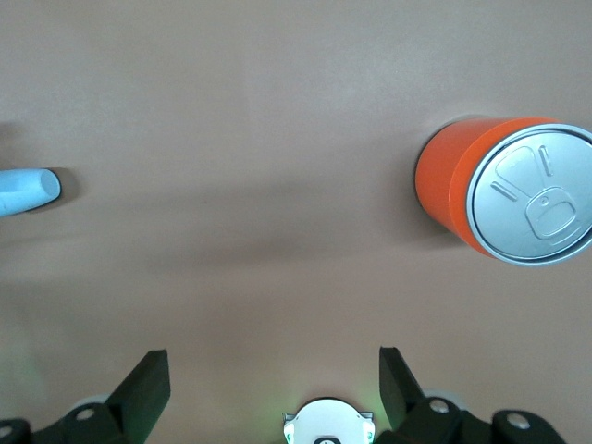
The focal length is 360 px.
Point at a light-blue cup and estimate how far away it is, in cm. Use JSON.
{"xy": [25, 189], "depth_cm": 58.1}
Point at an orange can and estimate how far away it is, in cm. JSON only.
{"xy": [506, 182], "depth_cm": 39.7}
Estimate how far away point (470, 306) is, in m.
0.658
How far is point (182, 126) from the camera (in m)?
0.602
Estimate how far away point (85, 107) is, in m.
0.603
